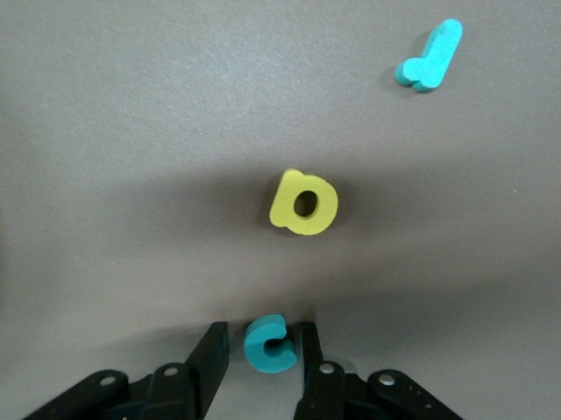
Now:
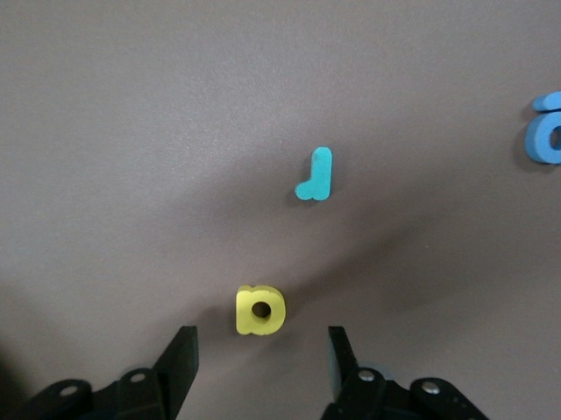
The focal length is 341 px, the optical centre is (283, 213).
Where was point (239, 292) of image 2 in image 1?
[289, 171]
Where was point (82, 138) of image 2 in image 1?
out of view
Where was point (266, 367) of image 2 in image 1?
[285, 277]
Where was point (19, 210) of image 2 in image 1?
out of view
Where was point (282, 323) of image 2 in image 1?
[329, 224]
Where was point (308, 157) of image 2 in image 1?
[428, 32]
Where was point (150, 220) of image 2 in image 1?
[207, 45]
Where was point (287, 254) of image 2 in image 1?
[358, 146]
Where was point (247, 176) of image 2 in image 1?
[346, 31]
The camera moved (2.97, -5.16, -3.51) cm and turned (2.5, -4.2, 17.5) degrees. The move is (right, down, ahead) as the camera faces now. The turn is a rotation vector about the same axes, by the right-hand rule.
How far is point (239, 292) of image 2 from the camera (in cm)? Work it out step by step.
In image 1: (289, 171)
Lens distortion: small
With the camera's turn undone = (289, 171) rotated by (-2.5, 4.2, -17.5) degrees = (303, 182)
Disparity in y = 182 − 292 = -110 px
Pixels from centre = 182 − 213 = -31 px
Depth = (focal length × move down − pixels from centre × move ahead) / disparity = (341 × (-5.16) − (-31) × (-3.51)) / (-110) = (-1759.56 − 108.81) / (-110) = -1868.37 / (-110) = 17.0 cm
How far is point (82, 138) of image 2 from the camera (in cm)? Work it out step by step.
In image 1: out of view, so can't triangulate
Depth by eye ≈ 16.3 cm
